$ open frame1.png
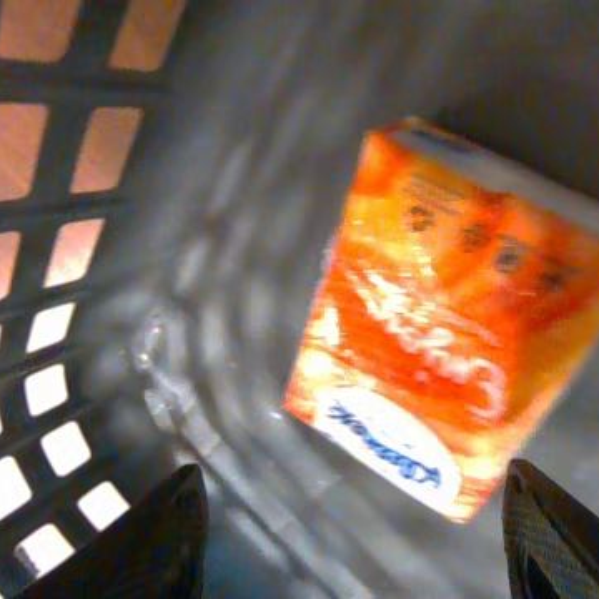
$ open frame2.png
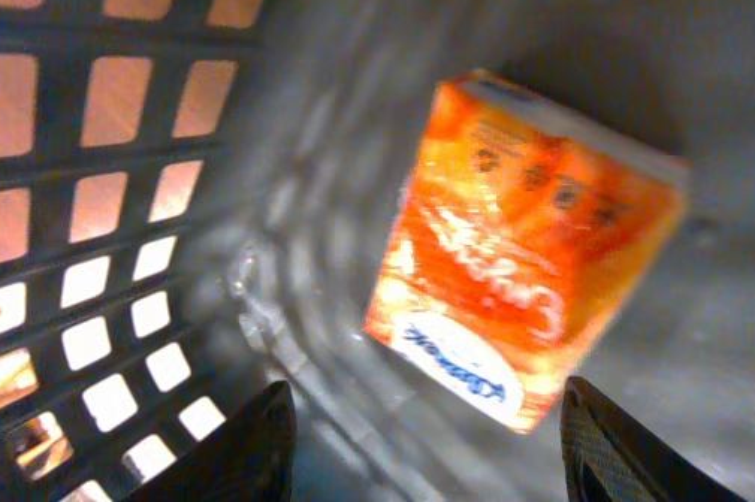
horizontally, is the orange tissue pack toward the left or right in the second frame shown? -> Right
